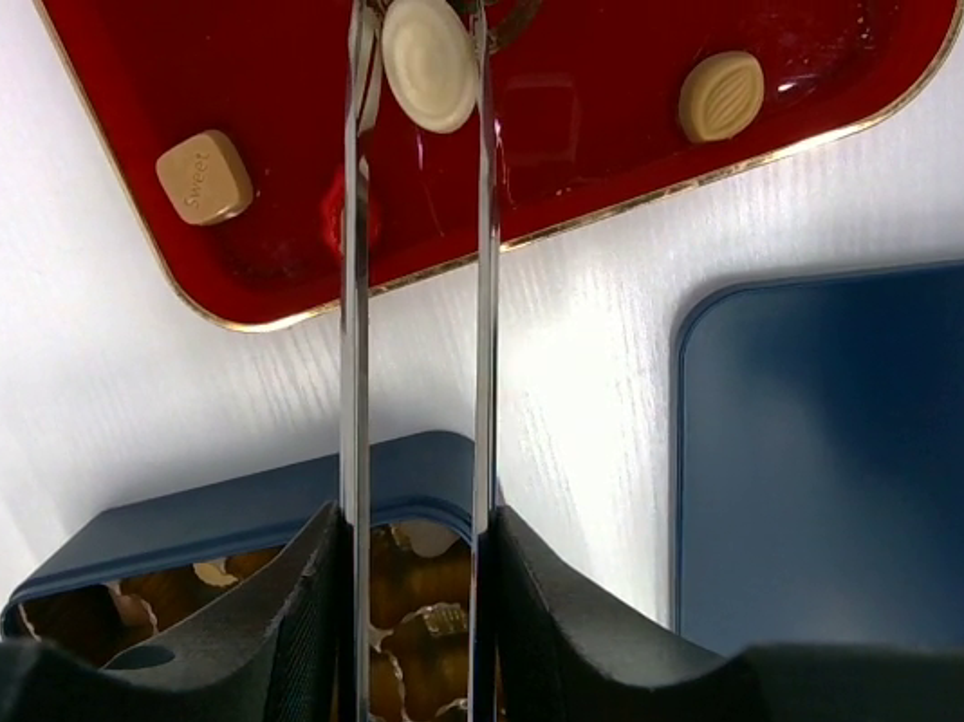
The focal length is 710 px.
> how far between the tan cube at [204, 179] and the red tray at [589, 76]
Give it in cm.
About 12.4 cm.
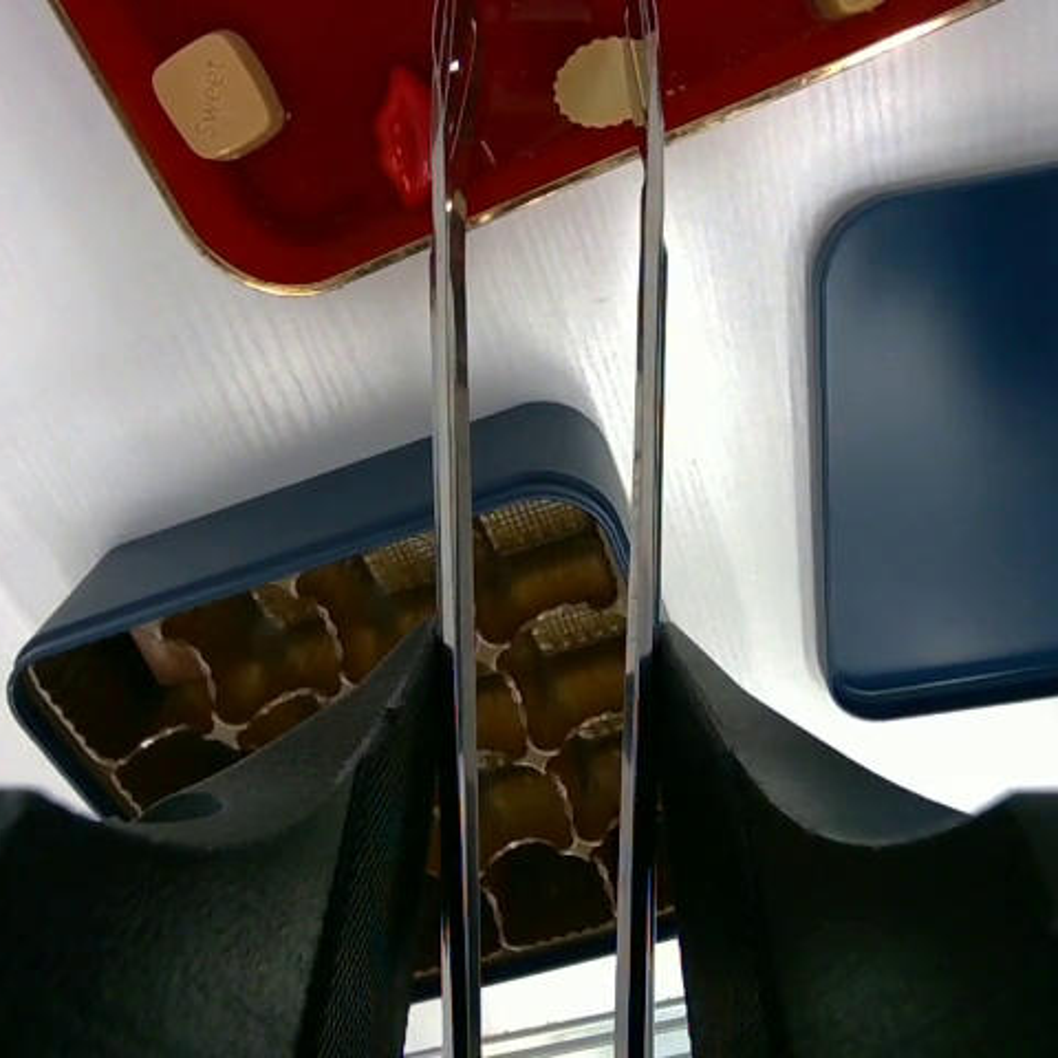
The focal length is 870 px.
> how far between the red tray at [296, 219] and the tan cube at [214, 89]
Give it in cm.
About 3.7 cm.
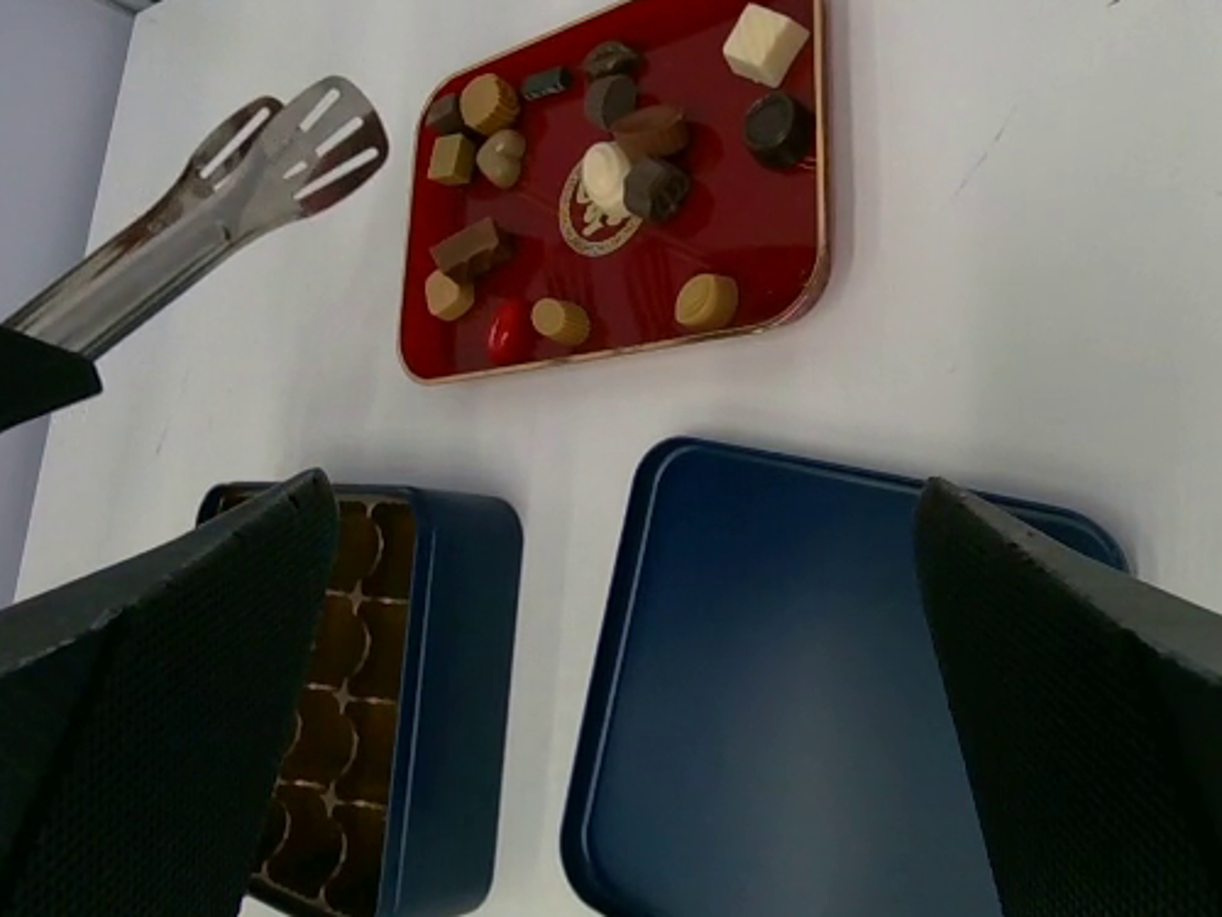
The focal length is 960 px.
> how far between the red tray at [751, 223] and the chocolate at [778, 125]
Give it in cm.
About 4.0 cm.
